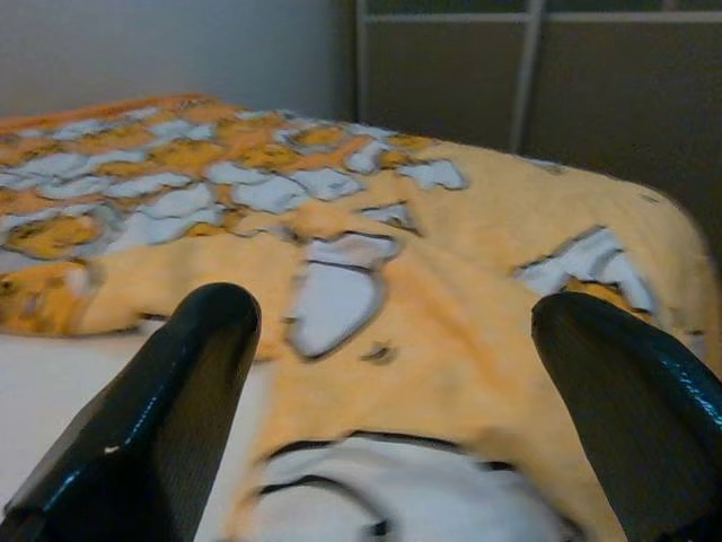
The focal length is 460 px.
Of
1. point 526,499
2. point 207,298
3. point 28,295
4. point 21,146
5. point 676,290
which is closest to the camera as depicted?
point 207,298

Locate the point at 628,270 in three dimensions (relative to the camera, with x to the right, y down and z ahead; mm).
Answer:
(288, -4, 501)

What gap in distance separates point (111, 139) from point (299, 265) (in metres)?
0.702

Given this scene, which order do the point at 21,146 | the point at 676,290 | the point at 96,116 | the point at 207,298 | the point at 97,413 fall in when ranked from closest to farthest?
the point at 97,413
the point at 207,298
the point at 676,290
the point at 21,146
the point at 96,116

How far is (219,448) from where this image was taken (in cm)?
8.7

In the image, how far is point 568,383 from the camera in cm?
9.3

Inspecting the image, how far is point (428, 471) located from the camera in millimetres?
267

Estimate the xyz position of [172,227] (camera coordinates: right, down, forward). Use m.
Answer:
(-0.239, -0.057, 0.568)

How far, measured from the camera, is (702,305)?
61.9cm

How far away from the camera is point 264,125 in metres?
0.967

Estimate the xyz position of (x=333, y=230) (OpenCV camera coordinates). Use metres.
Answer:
(-0.032, -0.042, 0.458)

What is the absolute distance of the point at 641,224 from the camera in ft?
1.938

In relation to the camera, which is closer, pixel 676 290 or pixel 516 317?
pixel 516 317

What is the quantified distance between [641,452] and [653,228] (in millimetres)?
621

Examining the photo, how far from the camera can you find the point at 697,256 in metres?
0.651

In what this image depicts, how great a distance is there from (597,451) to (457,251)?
429 millimetres

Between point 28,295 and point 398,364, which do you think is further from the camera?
point 28,295

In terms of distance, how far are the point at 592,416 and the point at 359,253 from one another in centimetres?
34.8

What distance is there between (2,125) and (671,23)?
1496 millimetres

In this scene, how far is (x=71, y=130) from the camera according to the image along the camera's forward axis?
37.88 inches

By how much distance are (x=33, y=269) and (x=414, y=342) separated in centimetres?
36.7

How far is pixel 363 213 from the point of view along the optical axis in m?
0.584

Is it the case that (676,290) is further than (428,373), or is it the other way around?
(676,290)
